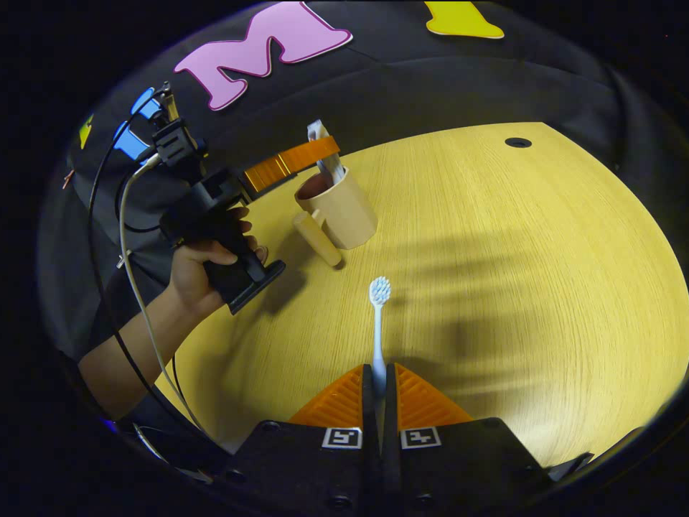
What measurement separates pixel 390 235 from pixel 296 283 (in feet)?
0.500

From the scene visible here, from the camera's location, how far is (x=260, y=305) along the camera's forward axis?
34.1 cm

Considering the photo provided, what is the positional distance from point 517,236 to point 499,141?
10.88 inches

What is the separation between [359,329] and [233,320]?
0.247 meters

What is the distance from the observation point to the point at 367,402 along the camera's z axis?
0.299 feet

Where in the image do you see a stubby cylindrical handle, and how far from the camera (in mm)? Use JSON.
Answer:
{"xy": [318, 237], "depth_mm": 254}

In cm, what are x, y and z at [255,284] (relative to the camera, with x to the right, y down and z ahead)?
(-9.2, 3.0, 22.4)

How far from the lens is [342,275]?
11.55 inches

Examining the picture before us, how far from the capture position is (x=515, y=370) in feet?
0.422

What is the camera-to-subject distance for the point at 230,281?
0.708ft

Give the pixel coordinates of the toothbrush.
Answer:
[378, 327]

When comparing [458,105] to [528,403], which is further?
[458,105]

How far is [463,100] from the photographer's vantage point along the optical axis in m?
0.325

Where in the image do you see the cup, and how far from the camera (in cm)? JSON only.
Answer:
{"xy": [339, 208], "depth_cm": 26.8}

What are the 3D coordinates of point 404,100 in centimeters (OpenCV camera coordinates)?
(10.9, -37.9, 36.4)

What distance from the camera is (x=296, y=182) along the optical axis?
0.595m

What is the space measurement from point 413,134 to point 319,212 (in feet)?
1.237

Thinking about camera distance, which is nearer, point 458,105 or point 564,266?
point 564,266

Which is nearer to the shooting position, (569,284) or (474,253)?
(569,284)

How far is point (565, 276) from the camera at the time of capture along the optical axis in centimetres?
14.5
